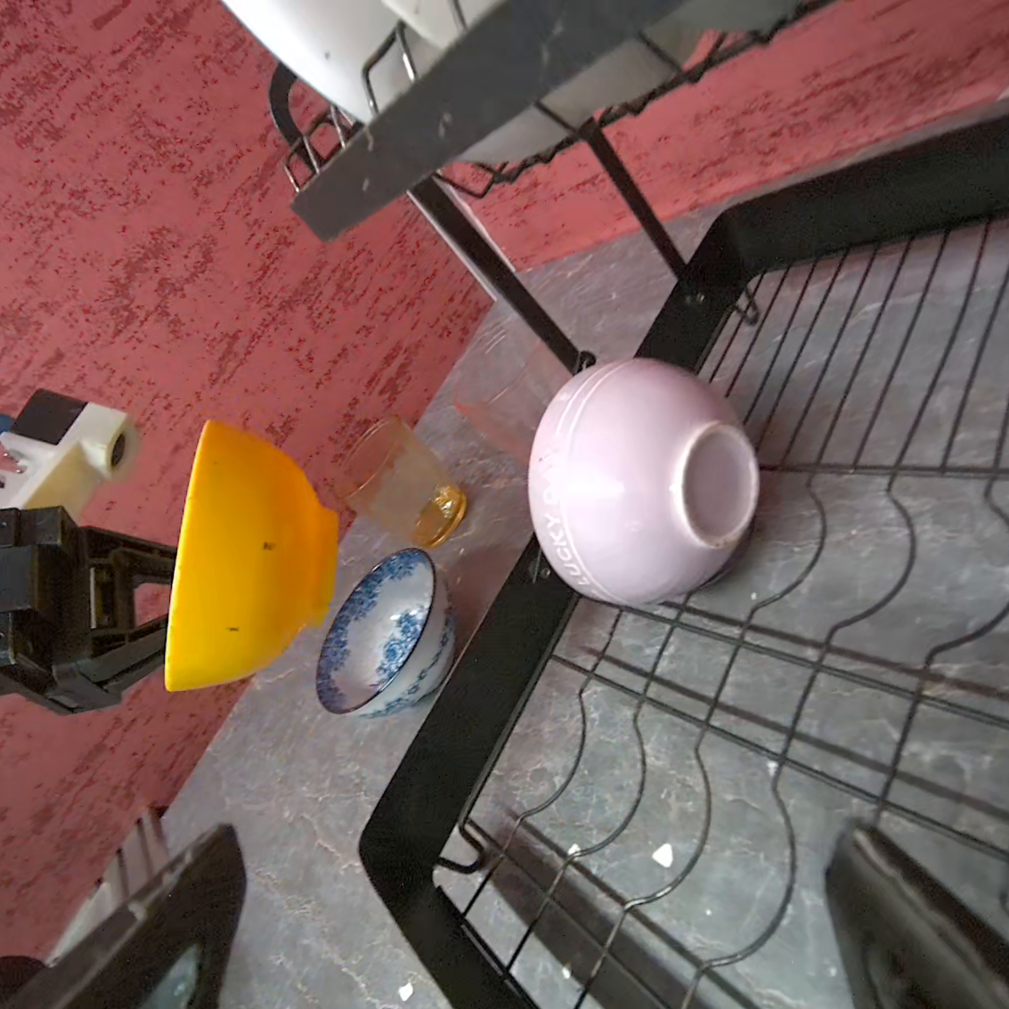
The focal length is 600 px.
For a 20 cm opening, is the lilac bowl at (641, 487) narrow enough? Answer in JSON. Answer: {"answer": true}
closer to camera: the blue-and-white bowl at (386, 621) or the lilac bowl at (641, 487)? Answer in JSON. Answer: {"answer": "lilac bowl"}
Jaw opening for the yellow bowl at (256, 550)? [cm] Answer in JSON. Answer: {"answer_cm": 6.2}
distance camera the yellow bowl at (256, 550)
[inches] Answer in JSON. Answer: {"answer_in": 9.1}
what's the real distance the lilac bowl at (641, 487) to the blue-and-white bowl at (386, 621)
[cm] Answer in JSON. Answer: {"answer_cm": 28.6}
